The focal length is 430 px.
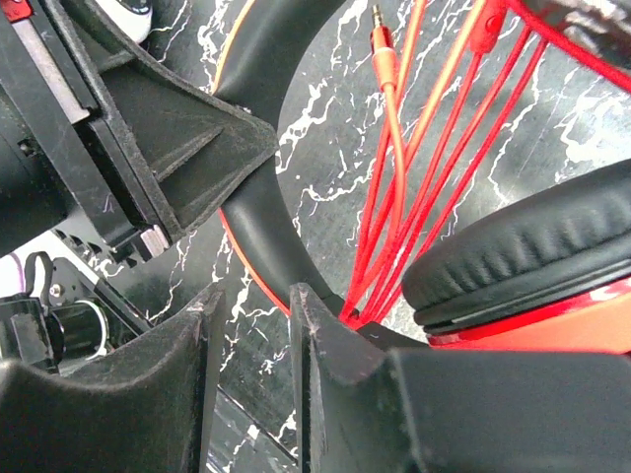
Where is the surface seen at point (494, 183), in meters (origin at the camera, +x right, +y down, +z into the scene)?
(0.121, -0.036, 0.302)

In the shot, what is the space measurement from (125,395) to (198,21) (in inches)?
16.52

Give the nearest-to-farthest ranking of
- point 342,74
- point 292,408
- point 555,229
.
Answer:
point 555,229
point 342,74
point 292,408

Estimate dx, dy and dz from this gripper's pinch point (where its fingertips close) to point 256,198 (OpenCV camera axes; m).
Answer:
(-0.005, -0.036, 0.042)

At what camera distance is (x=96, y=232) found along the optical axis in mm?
123

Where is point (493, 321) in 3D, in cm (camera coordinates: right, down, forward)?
(4.4, 2.1, 11.0)

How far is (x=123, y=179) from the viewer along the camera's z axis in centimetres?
13.0

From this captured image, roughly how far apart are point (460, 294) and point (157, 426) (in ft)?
0.265

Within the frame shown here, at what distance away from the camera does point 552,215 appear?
10.0cm

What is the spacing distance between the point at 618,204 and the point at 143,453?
0.103 metres

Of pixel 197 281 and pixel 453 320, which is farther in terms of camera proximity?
pixel 197 281

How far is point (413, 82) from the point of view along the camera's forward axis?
321 millimetres

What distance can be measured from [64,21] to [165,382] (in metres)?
0.106

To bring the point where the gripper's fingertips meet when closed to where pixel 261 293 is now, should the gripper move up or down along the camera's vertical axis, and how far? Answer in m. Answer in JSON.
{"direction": "down", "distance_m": 0.031}

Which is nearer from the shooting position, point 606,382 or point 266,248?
point 606,382

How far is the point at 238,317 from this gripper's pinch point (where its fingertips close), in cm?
25.1

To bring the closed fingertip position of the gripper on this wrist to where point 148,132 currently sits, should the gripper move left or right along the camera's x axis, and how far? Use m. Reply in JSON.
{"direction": "left", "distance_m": 0.040}

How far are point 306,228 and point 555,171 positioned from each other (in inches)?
7.09

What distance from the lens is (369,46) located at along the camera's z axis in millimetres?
334

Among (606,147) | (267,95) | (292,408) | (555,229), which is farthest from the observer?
(292,408)

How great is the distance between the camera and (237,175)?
0.588ft

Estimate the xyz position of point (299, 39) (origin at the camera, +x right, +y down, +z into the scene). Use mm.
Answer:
(-7, -81, 176)

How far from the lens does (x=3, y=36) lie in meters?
0.100

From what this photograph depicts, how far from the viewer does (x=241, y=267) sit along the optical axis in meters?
0.384

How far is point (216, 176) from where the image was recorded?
0.576ft

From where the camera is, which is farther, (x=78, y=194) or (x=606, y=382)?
(x=78, y=194)

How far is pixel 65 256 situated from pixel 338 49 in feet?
1.257
